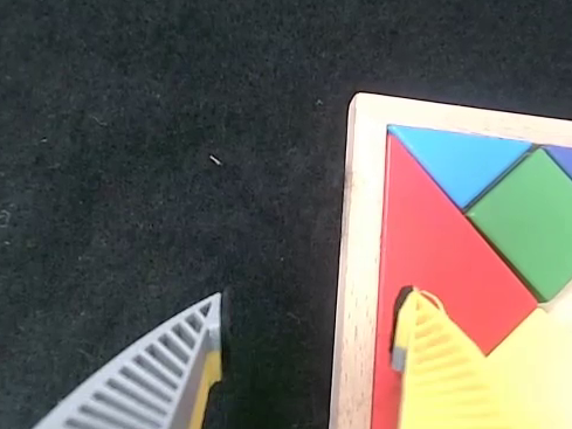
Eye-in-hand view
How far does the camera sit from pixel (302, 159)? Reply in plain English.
The distance from the camera to pixel (302, 159) is 170 mm.

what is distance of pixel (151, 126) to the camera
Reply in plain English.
Relative to the camera, pixel (151, 126) sits at a depth of 165 mm.

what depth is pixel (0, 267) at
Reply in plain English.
The estimated depth of pixel (0, 267) from the camera is 148 mm.

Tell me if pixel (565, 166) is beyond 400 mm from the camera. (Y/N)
N

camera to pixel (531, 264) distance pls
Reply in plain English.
The z-distance from the camera to pixel (531, 264) is 165 mm.

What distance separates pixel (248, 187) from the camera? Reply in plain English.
Measured from the camera, pixel (248, 187) is 165 mm away.

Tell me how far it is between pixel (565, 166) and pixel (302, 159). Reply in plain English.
The Euclidean distance from pixel (565, 166) to pixel (302, 159) measures 84 mm.

